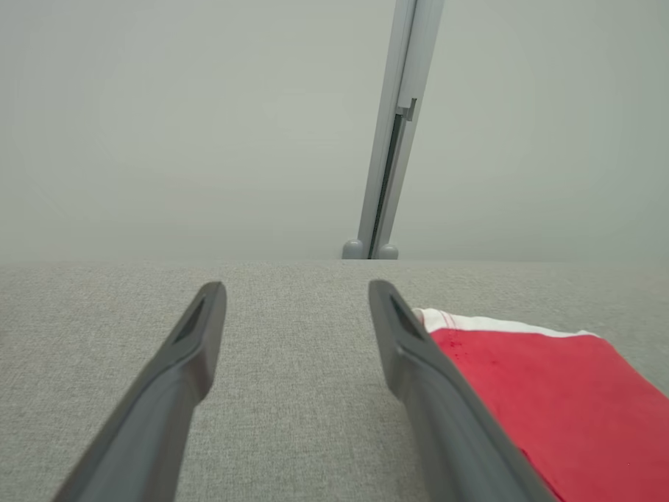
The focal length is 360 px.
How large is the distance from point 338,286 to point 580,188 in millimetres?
620

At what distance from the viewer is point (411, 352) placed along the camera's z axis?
0.079m

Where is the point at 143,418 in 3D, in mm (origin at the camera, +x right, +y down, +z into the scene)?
(-34, 30, 61)

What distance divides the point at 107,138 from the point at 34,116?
108 mm

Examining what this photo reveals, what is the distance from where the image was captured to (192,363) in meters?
0.076

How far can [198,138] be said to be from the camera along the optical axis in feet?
1.897

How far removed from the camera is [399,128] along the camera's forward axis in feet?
2.084

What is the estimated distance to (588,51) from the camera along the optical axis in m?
0.597

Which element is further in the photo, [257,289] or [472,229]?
[472,229]

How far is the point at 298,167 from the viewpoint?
0.631 metres

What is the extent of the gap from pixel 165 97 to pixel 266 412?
0.524 metres

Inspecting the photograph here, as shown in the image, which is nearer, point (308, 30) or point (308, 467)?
point (308, 467)

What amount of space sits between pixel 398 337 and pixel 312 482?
0.129 meters

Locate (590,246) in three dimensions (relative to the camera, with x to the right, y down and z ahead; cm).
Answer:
(54.0, -0.9, 79.2)

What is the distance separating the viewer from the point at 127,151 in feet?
1.861

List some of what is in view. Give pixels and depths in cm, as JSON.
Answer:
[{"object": "upright grey post", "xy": [399, 117], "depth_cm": 62.8}]

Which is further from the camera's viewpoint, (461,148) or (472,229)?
(472,229)

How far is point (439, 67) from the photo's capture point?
1.894 ft
